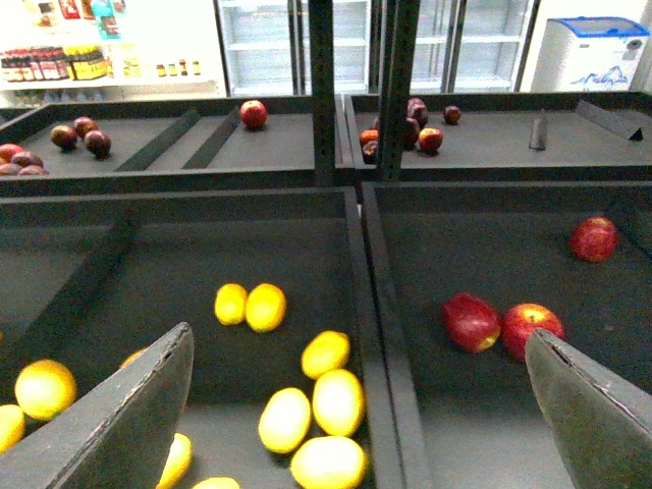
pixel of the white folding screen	Not found
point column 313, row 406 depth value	21.1 inches
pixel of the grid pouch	Grid pouch not visible
